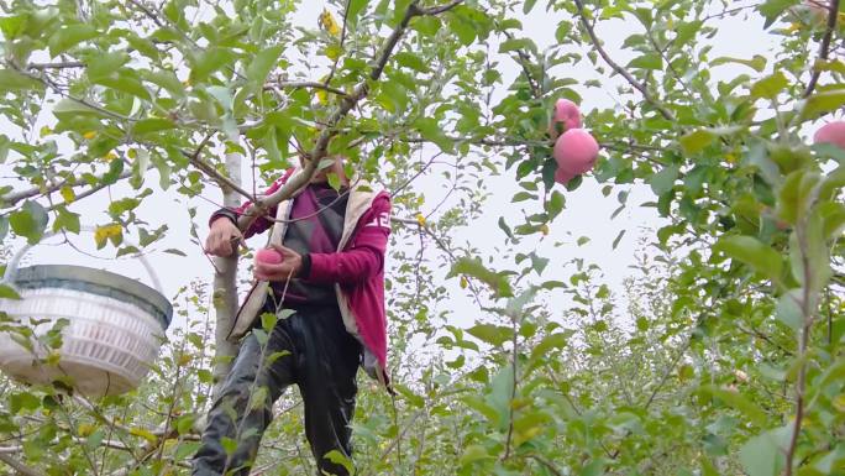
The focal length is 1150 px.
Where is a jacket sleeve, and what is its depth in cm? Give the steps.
Location: (357, 251)
Opposite edges: (324, 283), (389, 199)
Size in the image = √((389 - 324)² + (283 - 199)²) = 106 px
Physical size ≈ 30.6 cm
Depth = focal length · physical size / size in the image = 1150 · 30.6 / 106 = 332.0 cm
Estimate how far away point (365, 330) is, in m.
3.274
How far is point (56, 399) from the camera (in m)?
2.860
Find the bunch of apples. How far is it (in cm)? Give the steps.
Location: (571, 142)
Opposite edges: (565, 99), (576, 174)
Size in the image = √((576 - 565)² + (174 - 99)²) = 76 px
Physical size ≈ 18.0 cm
Depth = focal length · physical size / size in the image = 1150 · 18.0 / 76 = 272.4 cm
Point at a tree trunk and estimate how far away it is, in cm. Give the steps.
Location: (226, 289)
Opposite edges: (216, 396), (234, 153)
Size in the image = √((234 - 216)² + (396 - 153)²) = 244 px
Physical size ≈ 67.7 cm
Depth = focal length · physical size / size in the image = 1150 · 67.7 / 244 = 319.1 cm
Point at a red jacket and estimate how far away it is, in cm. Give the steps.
Location: (341, 271)
Opposite edges: (294, 170), (388, 387)
Size in the image = √((388 - 294)² + (387 - 170)²) = 236 px
Physical size ≈ 68.4 cm
Depth = focal length · physical size / size in the image = 1150 · 68.4 / 236 = 333.3 cm
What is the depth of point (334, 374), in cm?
333.5
